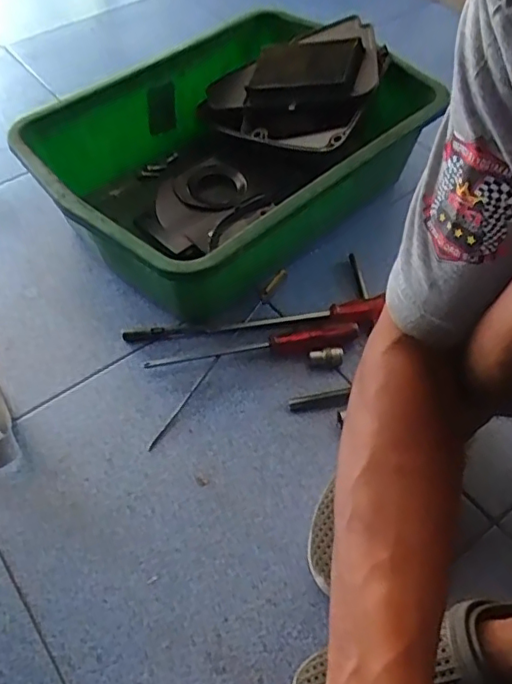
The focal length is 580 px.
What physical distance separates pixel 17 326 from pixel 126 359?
0.17 m

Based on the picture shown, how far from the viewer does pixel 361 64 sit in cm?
77.3

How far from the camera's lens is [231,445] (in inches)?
24.82

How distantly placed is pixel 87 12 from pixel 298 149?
850 millimetres

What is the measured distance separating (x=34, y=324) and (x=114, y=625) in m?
0.40

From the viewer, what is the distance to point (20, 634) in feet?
1.71

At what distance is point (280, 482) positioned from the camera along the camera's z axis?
60.4 centimetres

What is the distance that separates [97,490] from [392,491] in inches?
14.76

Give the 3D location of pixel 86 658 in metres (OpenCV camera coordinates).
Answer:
(-0.151, 0.281, 0.509)

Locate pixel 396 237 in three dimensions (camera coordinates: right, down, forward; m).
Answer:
(0.218, -0.162, 0.895)

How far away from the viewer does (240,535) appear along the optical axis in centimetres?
56.9

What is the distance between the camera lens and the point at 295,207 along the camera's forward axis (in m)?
0.64

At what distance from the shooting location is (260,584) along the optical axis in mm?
543

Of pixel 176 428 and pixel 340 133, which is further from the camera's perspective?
pixel 340 133

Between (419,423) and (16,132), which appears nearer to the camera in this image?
(419,423)

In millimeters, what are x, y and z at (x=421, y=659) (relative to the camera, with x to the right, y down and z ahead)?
(83, 159, 287)

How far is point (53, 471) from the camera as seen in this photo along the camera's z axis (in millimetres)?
617

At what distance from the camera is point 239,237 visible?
601mm

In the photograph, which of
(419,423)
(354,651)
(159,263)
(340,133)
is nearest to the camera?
(354,651)

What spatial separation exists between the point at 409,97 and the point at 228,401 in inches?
19.44

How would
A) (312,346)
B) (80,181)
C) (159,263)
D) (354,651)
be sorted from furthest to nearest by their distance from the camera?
(80,181)
(312,346)
(159,263)
(354,651)

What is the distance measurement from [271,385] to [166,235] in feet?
0.89
